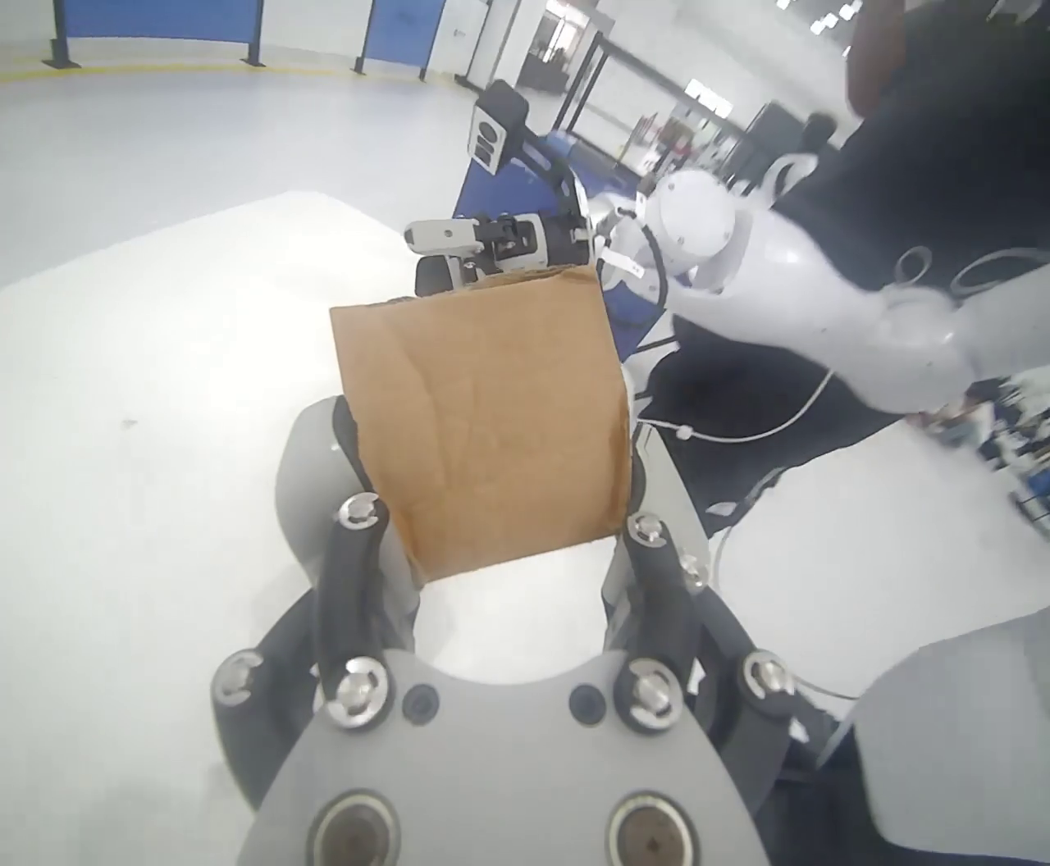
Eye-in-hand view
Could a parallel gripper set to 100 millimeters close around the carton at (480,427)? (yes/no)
yes
